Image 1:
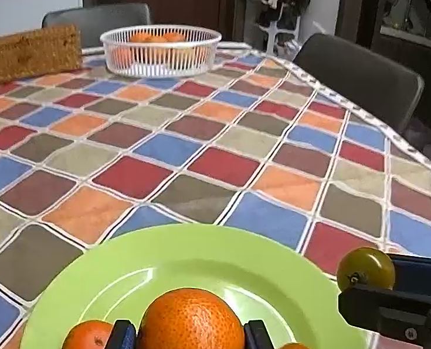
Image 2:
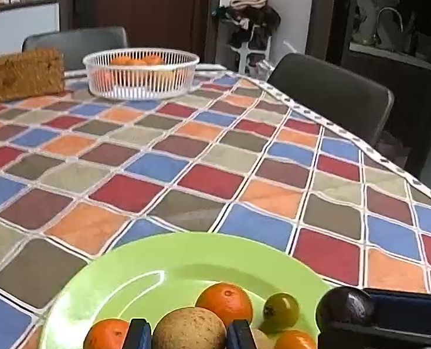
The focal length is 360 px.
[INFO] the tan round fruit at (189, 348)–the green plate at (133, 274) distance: 17.0 centimetres
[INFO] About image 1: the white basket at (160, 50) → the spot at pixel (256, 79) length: 20.8 centimetres
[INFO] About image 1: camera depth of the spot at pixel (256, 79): 74.9 centimetres
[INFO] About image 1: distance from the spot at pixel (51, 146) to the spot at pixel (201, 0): 207.9 centimetres
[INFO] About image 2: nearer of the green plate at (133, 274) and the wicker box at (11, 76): The green plate
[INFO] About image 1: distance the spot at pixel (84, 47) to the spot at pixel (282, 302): 102.0 centimetres
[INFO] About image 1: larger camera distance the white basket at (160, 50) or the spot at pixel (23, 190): The white basket at (160, 50)
